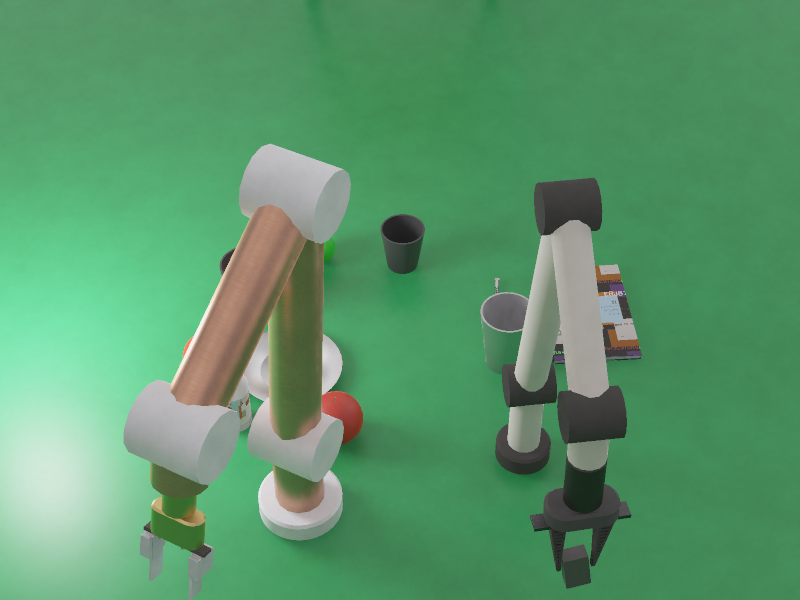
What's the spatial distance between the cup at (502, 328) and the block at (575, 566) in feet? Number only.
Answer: 1.8
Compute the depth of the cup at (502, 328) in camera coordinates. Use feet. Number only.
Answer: 7.7
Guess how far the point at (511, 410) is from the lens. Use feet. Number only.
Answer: 7.0
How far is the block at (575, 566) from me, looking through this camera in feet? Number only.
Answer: 6.2
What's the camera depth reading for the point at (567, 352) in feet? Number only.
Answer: 5.6
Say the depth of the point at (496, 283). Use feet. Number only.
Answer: 8.1
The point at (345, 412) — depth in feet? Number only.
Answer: 7.2
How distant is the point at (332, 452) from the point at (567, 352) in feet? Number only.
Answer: 1.5
